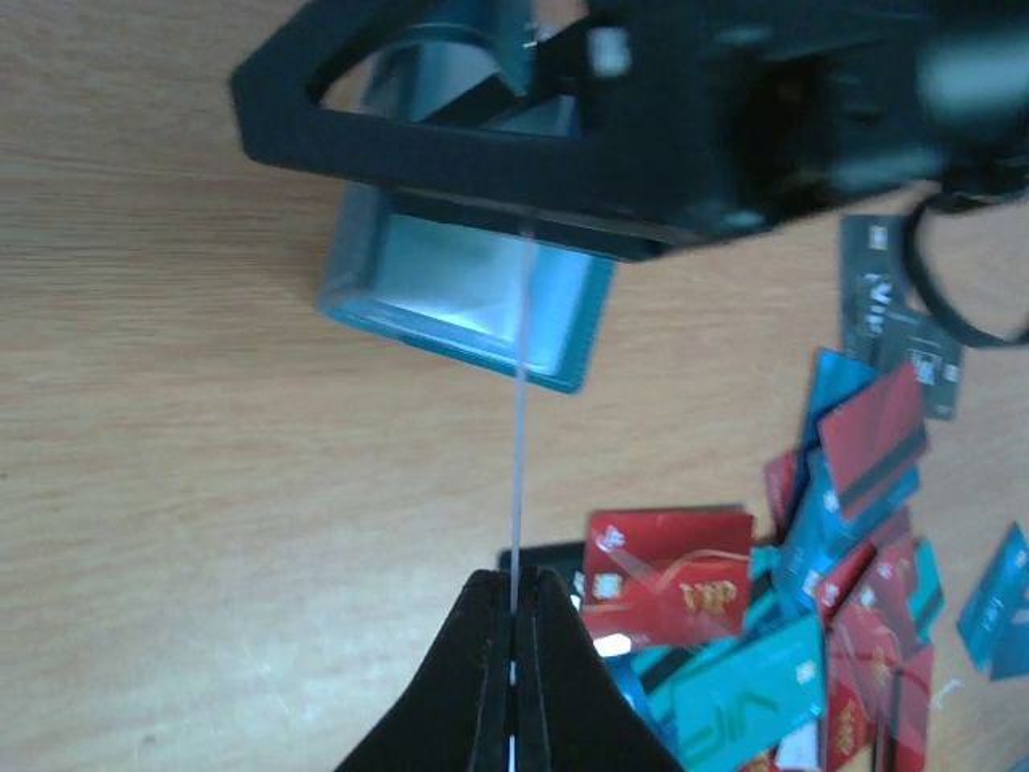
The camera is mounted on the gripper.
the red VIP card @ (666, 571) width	5.5 centimeters
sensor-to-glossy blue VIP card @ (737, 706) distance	27.1 centimeters
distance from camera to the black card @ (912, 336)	32.2 centimeters
